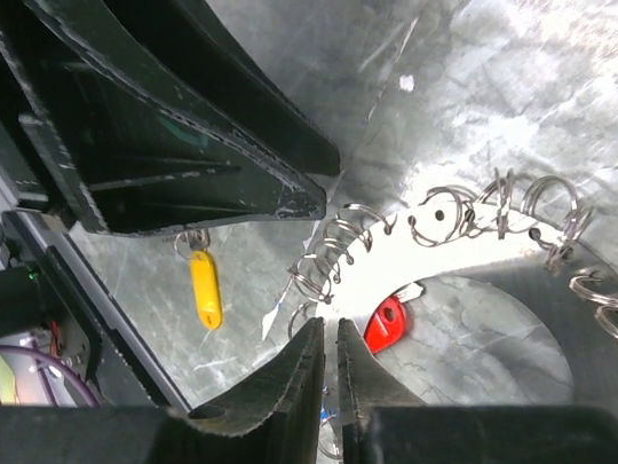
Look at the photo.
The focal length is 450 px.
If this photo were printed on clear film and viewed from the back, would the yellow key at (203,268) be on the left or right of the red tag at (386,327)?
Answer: Right
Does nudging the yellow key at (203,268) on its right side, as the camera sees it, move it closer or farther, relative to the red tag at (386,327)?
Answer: Farther
